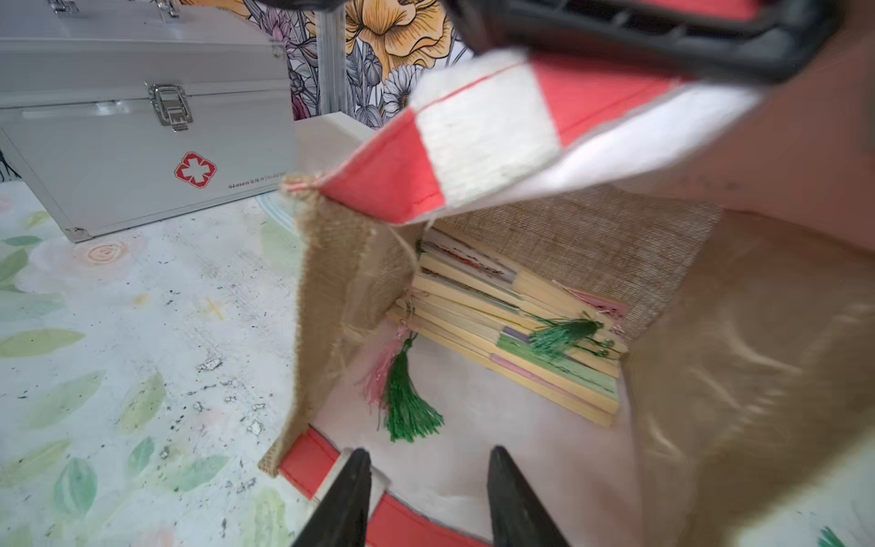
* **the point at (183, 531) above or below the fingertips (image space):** below
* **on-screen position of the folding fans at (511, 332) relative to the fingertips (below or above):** above
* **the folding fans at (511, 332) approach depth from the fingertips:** 18.8 centimetres
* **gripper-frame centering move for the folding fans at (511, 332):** 7.8 centimetres to the right, 8.5 centimetres down
